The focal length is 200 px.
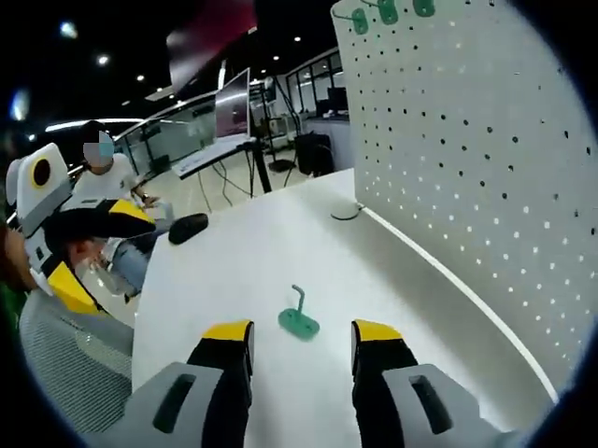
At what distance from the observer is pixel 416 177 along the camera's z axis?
0.20 meters

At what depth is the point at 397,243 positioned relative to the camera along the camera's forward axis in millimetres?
260

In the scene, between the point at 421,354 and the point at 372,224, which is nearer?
the point at 421,354

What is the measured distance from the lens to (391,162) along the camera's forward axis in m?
0.23

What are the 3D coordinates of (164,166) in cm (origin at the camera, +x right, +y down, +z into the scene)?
(-449.1, -210.9, 507.1)

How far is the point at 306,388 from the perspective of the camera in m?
0.13

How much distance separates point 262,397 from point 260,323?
0.08 m

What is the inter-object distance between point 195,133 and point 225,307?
667.8cm

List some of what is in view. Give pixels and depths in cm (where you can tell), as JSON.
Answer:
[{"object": "seated person", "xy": [104, 177]}, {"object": "pegboard", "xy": [466, 159]}, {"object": "green hook", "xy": [299, 319], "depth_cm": 18.7}, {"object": "mesh chair", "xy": [65, 373]}]

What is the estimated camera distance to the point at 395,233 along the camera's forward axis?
0.28 meters

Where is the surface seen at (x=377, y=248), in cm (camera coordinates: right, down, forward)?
(10.4, 2.5, 25.9)

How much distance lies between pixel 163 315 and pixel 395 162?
375 mm

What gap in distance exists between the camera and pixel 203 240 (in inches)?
13.61

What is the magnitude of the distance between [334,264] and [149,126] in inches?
281.20

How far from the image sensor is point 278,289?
0.755ft

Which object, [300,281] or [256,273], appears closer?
[300,281]

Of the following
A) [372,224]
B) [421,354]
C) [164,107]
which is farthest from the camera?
[164,107]

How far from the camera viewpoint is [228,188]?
2919mm
